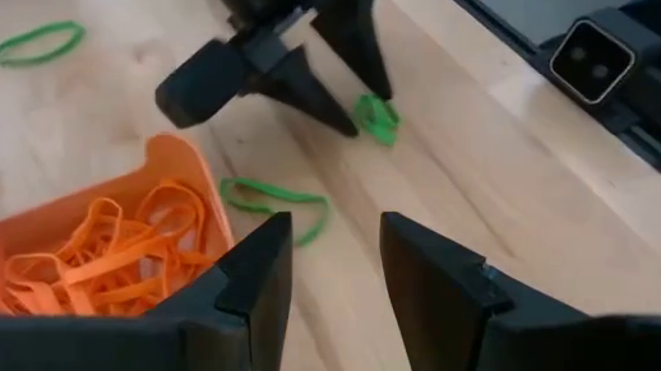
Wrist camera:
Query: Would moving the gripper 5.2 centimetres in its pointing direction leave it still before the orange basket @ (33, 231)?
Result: Yes
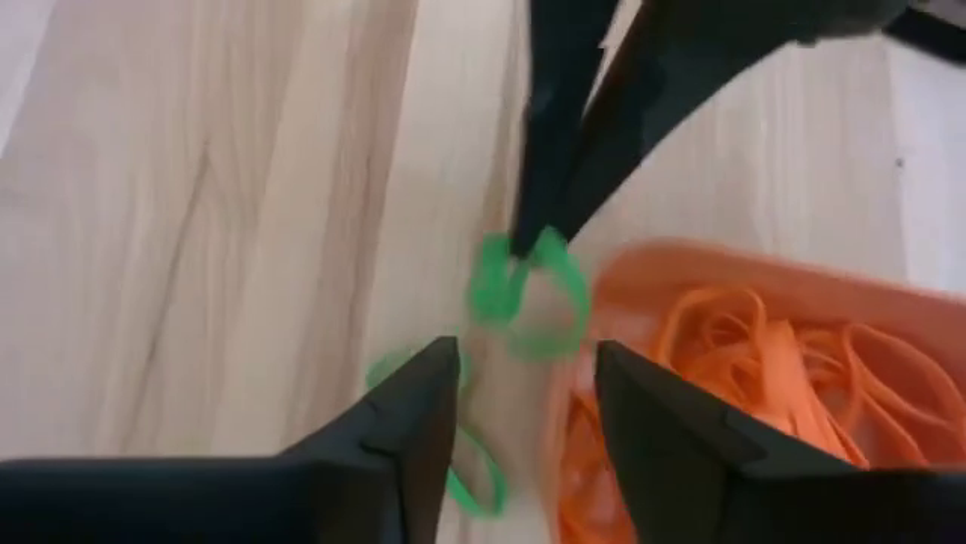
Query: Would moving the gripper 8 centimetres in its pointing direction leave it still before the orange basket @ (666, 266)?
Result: No
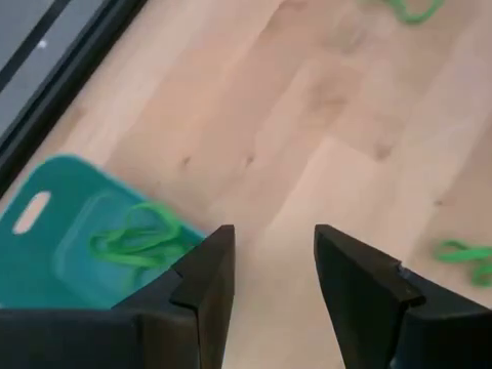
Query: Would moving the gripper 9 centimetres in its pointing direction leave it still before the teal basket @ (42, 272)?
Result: Yes
